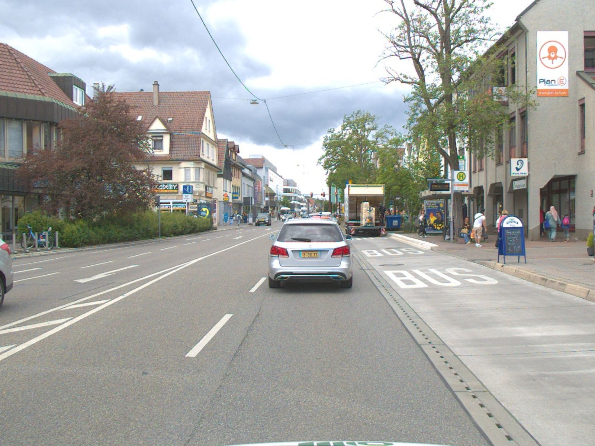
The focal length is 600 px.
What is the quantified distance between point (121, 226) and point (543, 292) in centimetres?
3108

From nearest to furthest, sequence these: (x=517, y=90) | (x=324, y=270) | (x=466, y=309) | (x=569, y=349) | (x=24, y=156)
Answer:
(x=569, y=349), (x=466, y=309), (x=324, y=270), (x=517, y=90), (x=24, y=156)

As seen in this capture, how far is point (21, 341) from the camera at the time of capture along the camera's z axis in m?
7.50

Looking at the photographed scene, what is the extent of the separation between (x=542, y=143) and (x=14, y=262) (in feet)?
82.6

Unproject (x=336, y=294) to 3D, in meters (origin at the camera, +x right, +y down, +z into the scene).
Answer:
(0.78, 1.35, 11.90)

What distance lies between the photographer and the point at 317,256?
12.0m

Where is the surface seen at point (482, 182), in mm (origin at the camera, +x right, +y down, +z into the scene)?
(11764, -2463, 37877)

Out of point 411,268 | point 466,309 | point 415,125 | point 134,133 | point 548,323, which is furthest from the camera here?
point 134,133

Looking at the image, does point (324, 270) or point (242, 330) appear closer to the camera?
point (242, 330)

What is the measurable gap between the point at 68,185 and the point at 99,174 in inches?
66.5

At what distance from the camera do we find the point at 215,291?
40.6 feet

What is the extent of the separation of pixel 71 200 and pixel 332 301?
2358cm

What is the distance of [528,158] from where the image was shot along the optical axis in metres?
28.8

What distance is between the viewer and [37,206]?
31919mm

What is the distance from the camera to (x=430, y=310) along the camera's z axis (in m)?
9.84

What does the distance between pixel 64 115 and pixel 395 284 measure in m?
31.0

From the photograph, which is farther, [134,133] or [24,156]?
[24,156]

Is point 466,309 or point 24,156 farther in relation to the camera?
point 24,156

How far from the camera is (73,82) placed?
4275 cm

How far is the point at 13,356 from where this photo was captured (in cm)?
664

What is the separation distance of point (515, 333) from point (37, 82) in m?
36.8

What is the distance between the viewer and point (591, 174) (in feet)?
89.7

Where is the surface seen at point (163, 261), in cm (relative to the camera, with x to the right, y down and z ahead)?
(-453, 123, 2050)
